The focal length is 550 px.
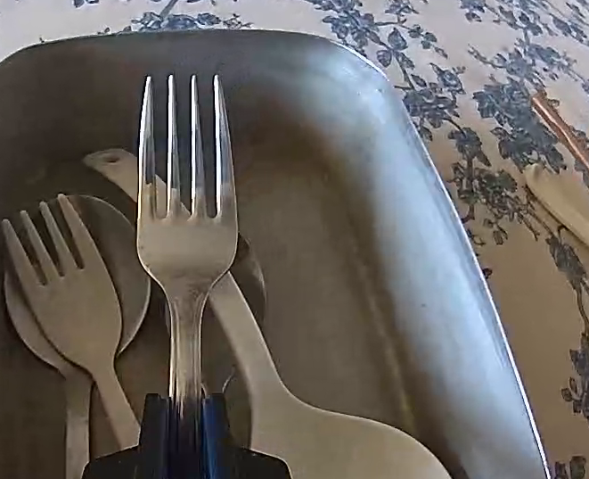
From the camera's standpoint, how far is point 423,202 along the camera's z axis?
0.150 m

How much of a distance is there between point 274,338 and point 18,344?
0.251 ft

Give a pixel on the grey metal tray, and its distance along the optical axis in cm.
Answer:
(374,168), 17.6 cm

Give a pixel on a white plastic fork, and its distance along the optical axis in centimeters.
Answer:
(58, 284), 14.3 centimeters

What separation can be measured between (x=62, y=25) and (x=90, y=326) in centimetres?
16.4

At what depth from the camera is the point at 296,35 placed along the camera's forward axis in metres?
0.166

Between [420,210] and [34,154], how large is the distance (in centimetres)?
11.9

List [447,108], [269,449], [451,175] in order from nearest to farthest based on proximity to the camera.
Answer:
1. [269,449]
2. [451,175]
3. [447,108]

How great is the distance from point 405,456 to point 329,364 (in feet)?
0.142

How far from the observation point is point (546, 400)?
0.587ft

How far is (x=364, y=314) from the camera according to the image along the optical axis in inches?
7.03

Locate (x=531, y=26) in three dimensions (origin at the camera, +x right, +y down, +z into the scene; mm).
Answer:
(173, -149, 343)

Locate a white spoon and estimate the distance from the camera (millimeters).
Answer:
(330,435), 133 millimeters

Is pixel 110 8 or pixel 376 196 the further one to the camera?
pixel 110 8

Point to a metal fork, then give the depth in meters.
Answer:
(184, 221), 0.145 meters

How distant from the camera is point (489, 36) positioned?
31.5cm

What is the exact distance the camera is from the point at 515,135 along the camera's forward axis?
257 millimetres

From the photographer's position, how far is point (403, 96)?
25.1 cm

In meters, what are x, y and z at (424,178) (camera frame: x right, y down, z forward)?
(0.036, -0.017, 0.149)

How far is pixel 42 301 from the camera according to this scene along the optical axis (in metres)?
0.141

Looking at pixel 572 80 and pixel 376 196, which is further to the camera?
pixel 572 80
